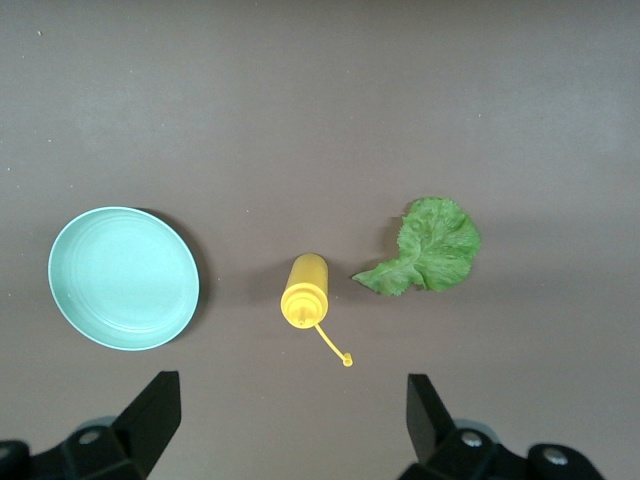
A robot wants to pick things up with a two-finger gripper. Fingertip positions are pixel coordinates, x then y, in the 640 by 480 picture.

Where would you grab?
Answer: [[273, 293], [338, 304]]

